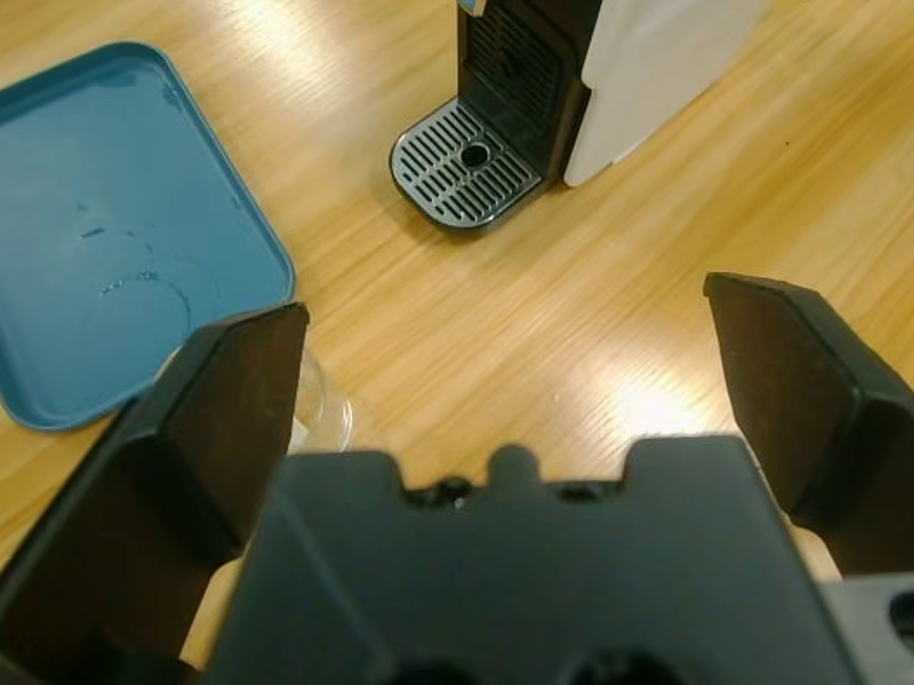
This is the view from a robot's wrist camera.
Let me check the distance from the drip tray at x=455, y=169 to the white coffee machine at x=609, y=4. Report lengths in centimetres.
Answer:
14.1 cm.
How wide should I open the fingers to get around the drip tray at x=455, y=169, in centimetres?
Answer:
8.2 cm.
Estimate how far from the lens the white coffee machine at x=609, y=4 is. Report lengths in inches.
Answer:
8.3 in.
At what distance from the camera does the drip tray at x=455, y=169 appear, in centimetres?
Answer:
32.9 cm.
